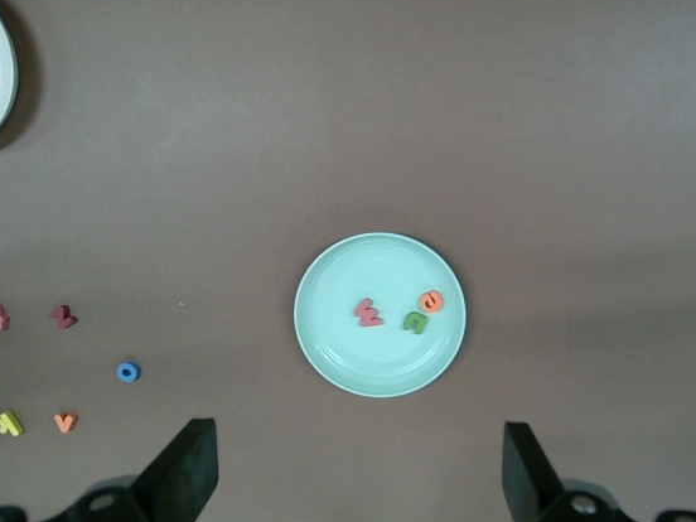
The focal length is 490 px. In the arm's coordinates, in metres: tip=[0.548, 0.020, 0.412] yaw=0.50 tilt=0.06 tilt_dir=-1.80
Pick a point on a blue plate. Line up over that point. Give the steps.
Blue plate: at (386, 359)
Where the gripper would land: (397, 250)
Error right in the image ~ -0.016 m
Error up in the image ~ -0.136 m
Image right, in the arm's axes = (cos(yaw), sin(yaw)) = (cos(0.50), sin(0.50)) = (0.878, 0.479)
Image up, in the arm's axes = (-sin(yaw), cos(yaw)) = (-0.479, 0.878)
Move = error right * image right + error up * image up = -0.016 * (0.878, 0.479) + (-0.136) * (-0.479, 0.878) = (0.051, -0.127) m
Target = tip + move = (0.548, 0.020) + (0.051, -0.127) = (0.599, -0.107) m
Length of the move = sqrt(0.051**2 + (-0.127)**2) = 0.137 m
Already lined up (within 0.02 m)? 0.137 >= 0.02, so no
